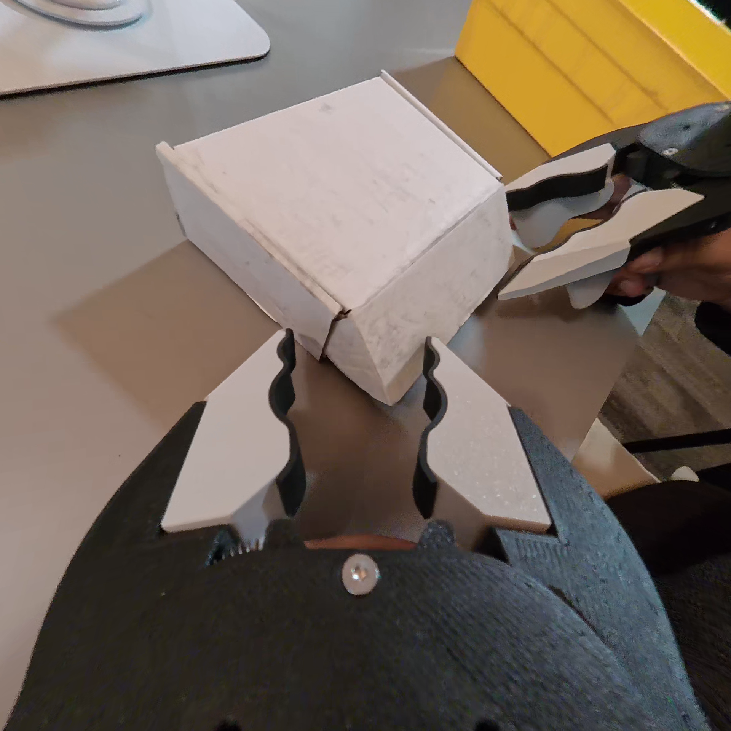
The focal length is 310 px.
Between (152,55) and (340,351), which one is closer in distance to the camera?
(340,351)

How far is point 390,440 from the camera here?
0.542 ft

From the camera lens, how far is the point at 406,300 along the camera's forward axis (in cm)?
14.2

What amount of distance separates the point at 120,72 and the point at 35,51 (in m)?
0.043

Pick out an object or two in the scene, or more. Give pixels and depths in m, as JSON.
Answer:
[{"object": "yellow bin", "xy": [585, 67], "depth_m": 0.272}, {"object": "white mailer box", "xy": [336, 221], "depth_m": 0.139}]

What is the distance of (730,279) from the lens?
0.196 metres

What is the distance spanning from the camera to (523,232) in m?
0.243

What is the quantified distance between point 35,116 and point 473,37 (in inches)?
15.65

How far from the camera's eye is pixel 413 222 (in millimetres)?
151

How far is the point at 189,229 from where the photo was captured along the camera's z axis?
162mm

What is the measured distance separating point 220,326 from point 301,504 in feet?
0.393

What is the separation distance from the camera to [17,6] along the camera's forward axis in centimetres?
19.5

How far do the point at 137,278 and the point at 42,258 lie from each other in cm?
4.1

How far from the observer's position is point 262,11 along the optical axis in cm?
27.6

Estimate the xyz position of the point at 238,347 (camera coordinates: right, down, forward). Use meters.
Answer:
(-0.066, -0.009, 0.161)

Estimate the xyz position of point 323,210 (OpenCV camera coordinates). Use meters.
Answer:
(-0.019, -0.071, 0.140)

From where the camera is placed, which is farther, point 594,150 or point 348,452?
point 594,150

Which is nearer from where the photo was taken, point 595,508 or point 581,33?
point 595,508
